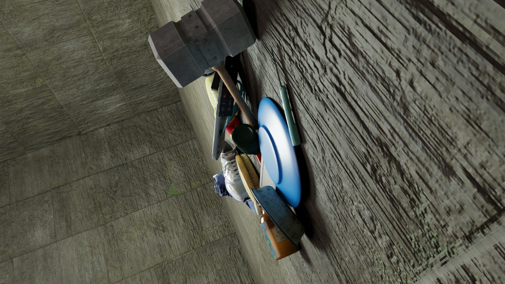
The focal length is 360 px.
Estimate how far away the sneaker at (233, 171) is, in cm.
121.9
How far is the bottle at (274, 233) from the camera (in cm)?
91.4
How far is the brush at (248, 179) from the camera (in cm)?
109.3
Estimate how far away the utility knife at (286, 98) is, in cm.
58.0
